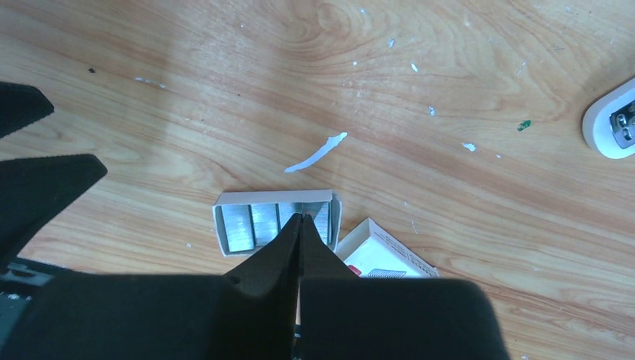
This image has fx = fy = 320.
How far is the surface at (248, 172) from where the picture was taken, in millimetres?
155 mm
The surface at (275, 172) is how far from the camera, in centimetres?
15.5 cm
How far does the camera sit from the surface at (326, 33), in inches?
5.1 in
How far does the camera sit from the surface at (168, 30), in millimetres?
128 mm
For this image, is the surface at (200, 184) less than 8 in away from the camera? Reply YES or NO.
YES
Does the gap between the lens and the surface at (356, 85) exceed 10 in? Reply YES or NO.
NO
